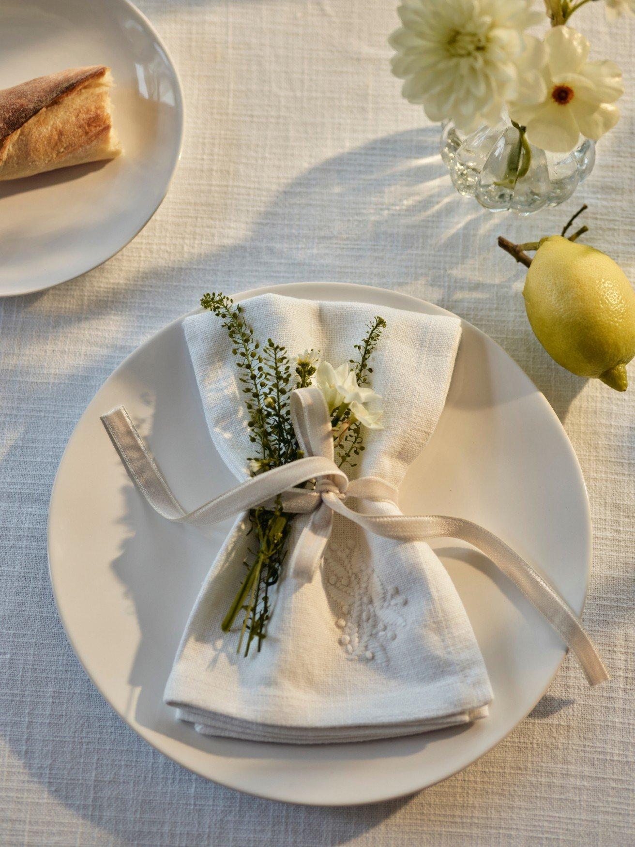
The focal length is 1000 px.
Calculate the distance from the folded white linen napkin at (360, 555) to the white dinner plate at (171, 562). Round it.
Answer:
It's about 10 cm.
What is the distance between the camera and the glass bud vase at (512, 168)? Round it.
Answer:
50 cm from the camera.
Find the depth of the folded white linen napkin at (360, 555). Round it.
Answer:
I'd say 50 cm.
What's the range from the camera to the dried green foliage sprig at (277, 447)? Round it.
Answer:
The camera is 49 cm from the dried green foliage sprig at (277, 447).
